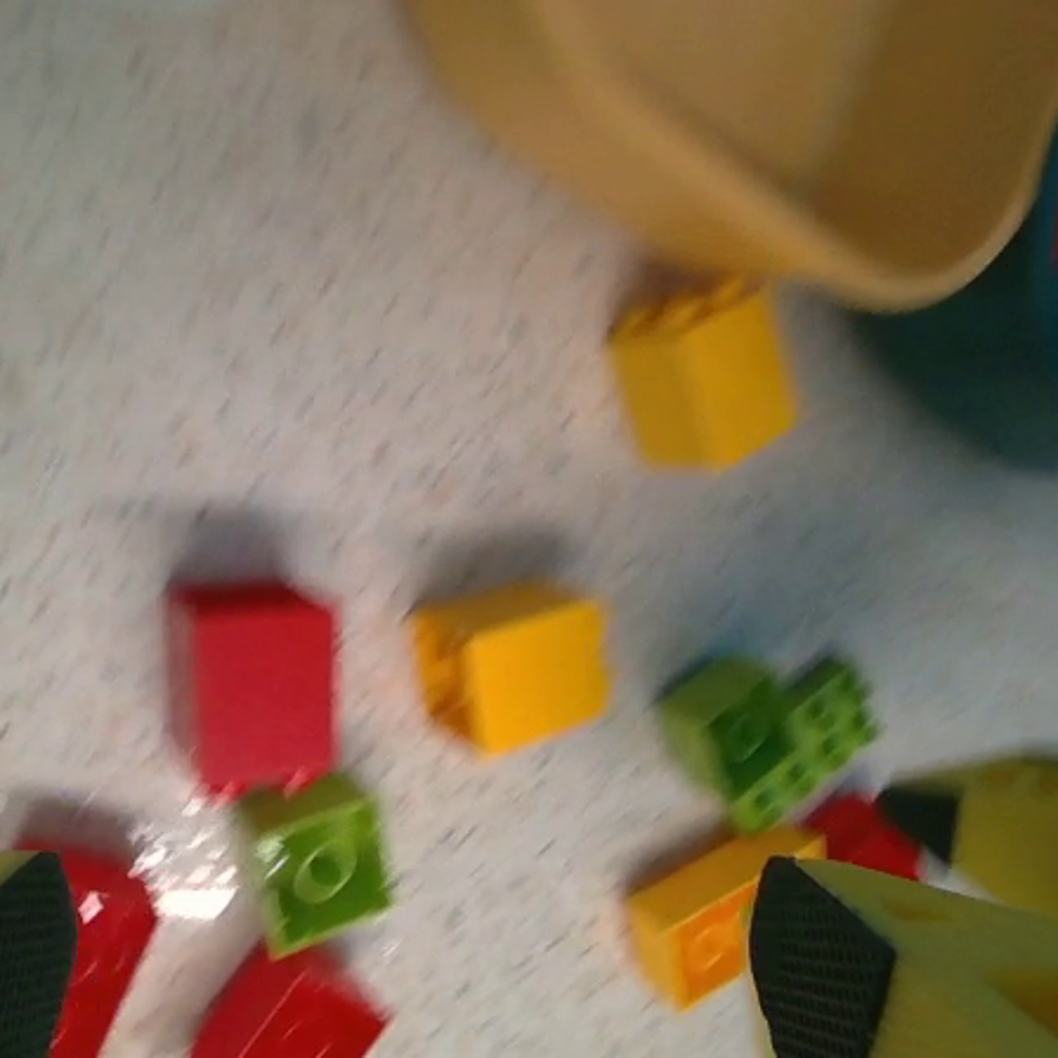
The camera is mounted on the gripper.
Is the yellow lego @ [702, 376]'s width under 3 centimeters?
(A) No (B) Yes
(A) No

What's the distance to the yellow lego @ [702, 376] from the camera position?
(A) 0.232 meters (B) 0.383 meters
(A) 0.232 meters

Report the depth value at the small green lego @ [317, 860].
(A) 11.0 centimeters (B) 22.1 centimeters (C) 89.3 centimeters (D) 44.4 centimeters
(B) 22.1 centimeters

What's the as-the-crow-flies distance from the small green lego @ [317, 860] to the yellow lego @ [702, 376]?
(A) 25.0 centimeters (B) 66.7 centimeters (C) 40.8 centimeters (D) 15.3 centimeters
(D) 15.3 centimeters

